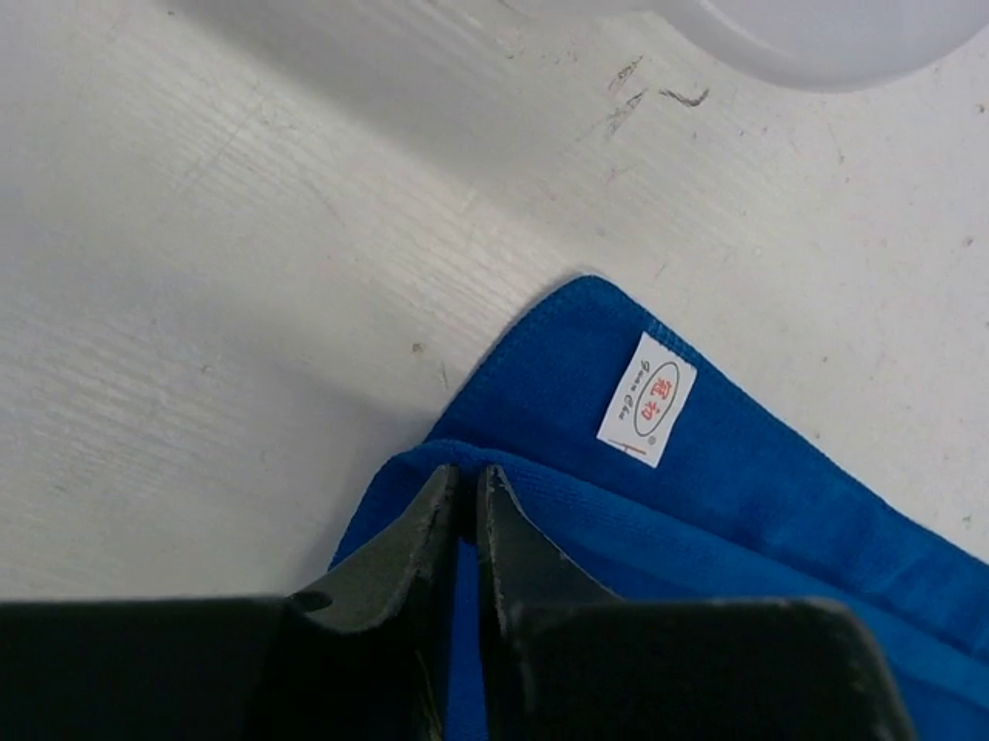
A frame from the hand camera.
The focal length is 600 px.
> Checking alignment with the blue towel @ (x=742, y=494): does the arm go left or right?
right
